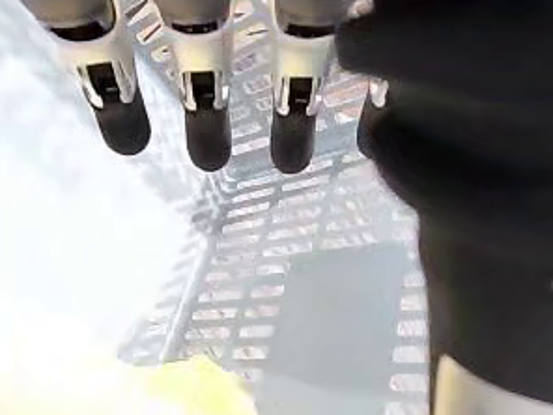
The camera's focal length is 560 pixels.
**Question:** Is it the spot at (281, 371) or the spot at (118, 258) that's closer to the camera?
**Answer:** Comparing the spot at (281, 371) with the spot at (118, 258), the nearer to the camera is the spot at (281, 371).

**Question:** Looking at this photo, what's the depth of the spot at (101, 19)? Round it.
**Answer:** The distance between the lens and the spot at (101, 19) is 13 cm.

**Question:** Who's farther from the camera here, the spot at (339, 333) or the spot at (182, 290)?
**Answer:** Between the spot at (339, 333) and the spot at (182, 290), the more distant from the lens is the spot at (182, 290).

